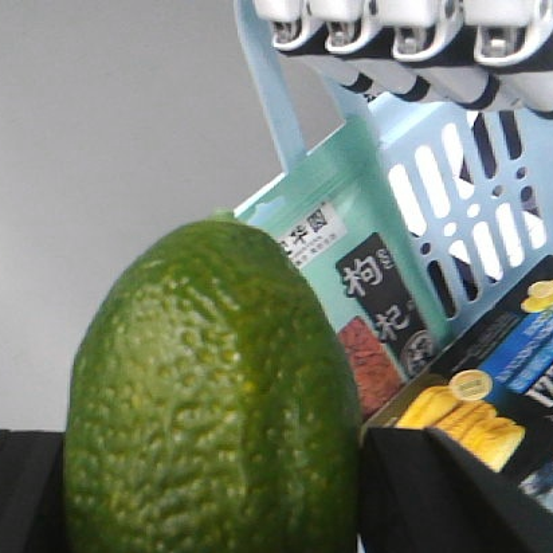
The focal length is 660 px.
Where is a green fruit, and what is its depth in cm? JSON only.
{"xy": [214, 422], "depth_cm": 10.2}
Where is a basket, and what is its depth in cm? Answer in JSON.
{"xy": [501, 191], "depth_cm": 43.0}
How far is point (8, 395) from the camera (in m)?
1.19
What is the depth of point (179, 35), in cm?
157.9
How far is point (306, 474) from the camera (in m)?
0.11
